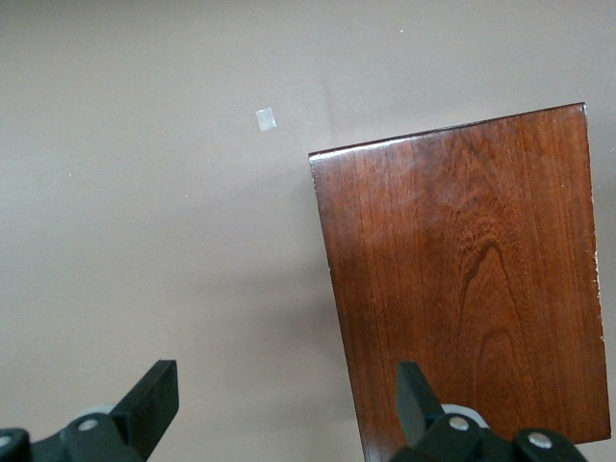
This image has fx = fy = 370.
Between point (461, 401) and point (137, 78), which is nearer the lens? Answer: point (461, 401)
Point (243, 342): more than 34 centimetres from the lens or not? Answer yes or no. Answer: Yes
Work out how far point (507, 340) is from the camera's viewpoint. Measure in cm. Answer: 36.9
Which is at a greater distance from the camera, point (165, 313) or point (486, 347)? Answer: point (165, 313)
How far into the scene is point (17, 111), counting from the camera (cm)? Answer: 55.9
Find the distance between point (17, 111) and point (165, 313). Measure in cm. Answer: 37.8
